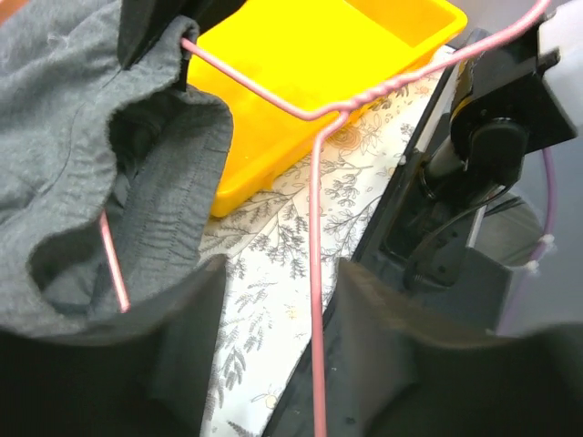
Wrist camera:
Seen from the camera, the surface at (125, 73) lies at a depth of 0.19 metres.
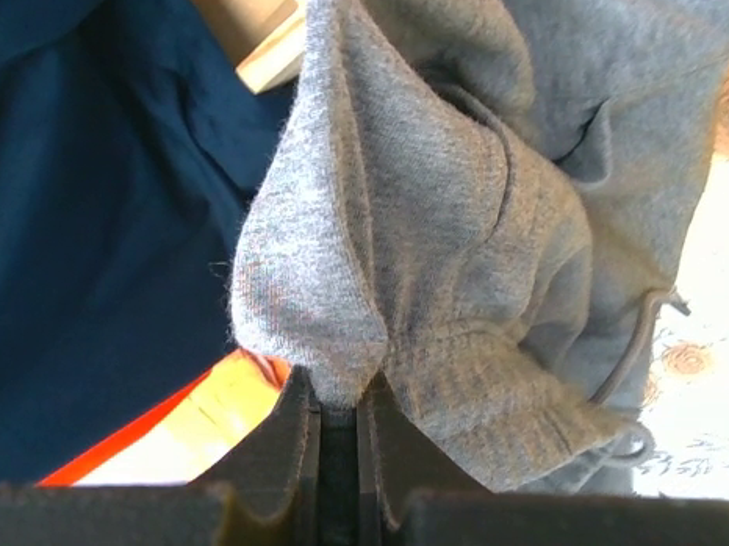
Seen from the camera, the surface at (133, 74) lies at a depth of 0.34 metres.
